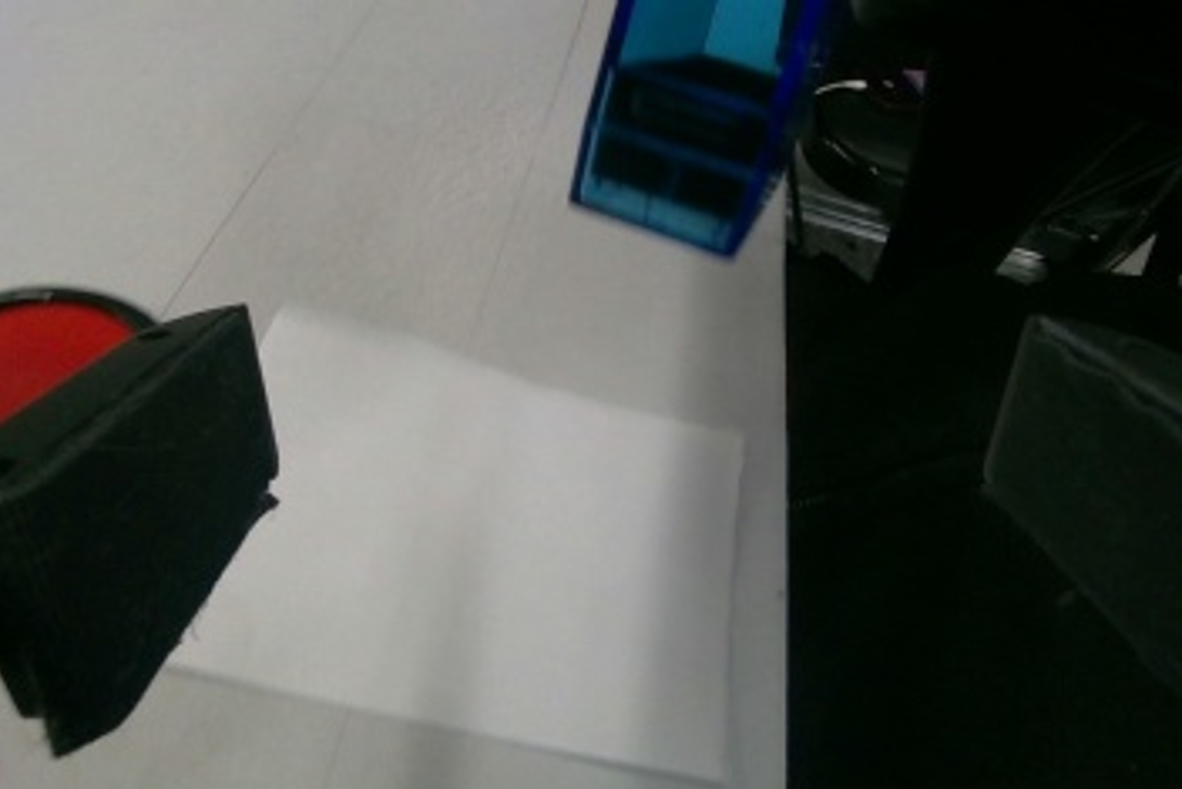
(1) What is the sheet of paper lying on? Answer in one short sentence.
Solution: The sheet of paper is lying on a flat, light-coloured surface.
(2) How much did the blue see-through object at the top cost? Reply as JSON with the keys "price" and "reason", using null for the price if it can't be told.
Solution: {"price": null, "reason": "The photo doesn't show what the object cost."}
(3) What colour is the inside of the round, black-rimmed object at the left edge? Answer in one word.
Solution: Red
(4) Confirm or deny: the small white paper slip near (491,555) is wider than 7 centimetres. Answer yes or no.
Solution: yes
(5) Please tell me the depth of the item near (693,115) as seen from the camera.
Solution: 11.9 centimetres
